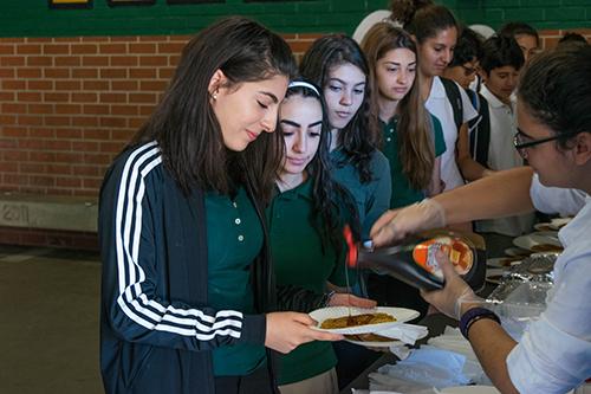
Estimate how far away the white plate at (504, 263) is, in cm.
368.8
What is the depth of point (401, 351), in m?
2.44
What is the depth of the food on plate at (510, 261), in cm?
371.1
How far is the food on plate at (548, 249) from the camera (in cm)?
389.1
